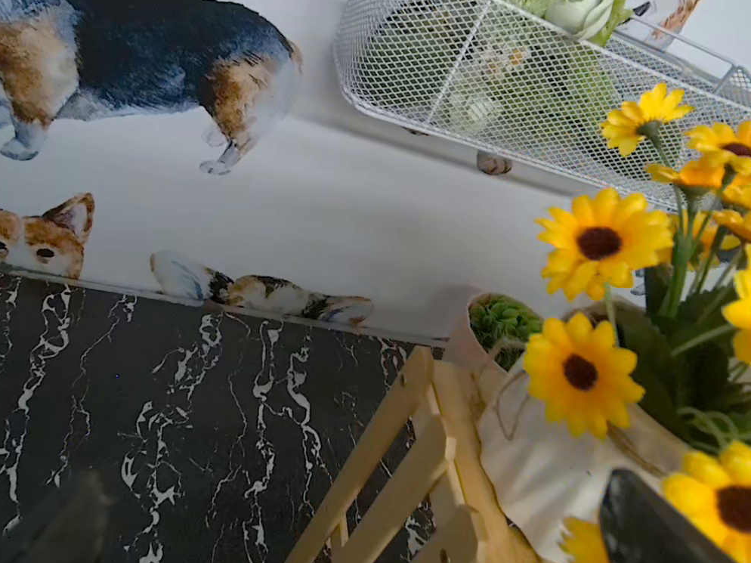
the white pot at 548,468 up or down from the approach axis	down
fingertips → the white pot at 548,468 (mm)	142
